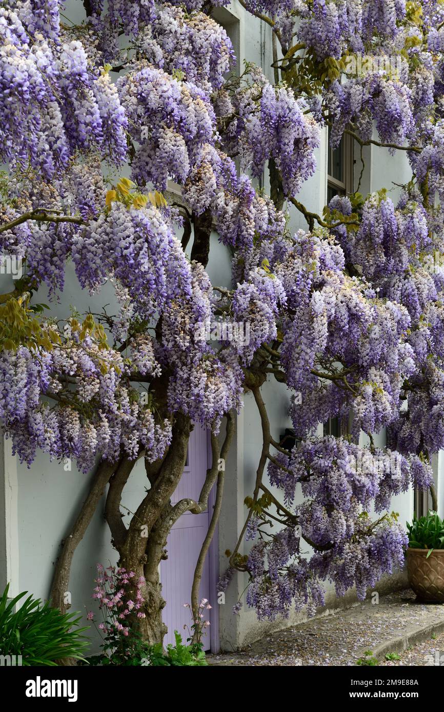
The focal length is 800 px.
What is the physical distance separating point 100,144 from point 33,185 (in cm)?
97

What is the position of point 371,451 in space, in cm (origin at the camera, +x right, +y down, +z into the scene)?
(131, 84, 698)

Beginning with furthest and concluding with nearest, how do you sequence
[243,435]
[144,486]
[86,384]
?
[243,435] → [144,486] → [86,384]

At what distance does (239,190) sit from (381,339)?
1.60 metres

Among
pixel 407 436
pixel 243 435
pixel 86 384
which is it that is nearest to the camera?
pixel 86 384

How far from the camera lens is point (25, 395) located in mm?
3945

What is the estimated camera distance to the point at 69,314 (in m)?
5.28

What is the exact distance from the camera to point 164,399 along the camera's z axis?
5.20 metres

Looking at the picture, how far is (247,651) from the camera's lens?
682 centimetres

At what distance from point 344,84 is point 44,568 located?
475 cm

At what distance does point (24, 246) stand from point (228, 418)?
2.77 metres

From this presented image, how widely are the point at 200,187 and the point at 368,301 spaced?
1.67m

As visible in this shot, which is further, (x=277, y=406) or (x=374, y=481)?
(x=277, y=406)

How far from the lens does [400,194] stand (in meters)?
9.12

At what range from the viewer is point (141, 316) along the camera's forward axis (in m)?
5.19

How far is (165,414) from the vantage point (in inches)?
204

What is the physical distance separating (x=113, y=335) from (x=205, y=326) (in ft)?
2.92

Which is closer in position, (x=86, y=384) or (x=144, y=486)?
(x=86, y=384)

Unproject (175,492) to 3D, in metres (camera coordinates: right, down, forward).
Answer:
(-0.38, 1.11, 6.48)

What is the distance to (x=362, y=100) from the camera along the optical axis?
6973mm

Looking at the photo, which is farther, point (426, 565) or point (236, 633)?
point (426, 565)

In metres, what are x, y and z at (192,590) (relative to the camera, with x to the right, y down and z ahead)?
(-0.23, 1.79, 6.09)

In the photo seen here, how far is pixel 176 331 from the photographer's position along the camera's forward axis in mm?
4953
